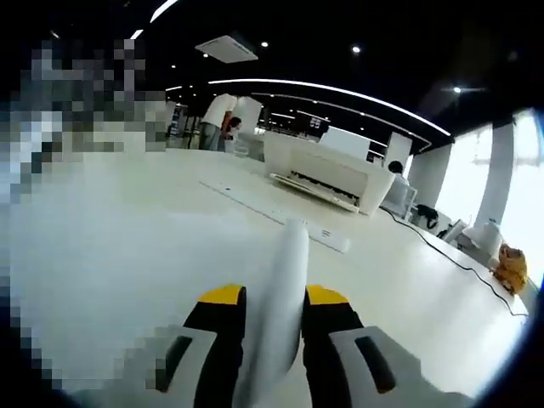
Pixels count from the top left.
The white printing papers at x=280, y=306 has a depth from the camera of 0.089 m.
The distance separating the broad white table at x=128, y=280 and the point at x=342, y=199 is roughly 0.535 m.
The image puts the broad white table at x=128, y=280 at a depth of 0.088 m.
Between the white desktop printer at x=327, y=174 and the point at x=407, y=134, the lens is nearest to the white desktop printer at x=327, y=174.
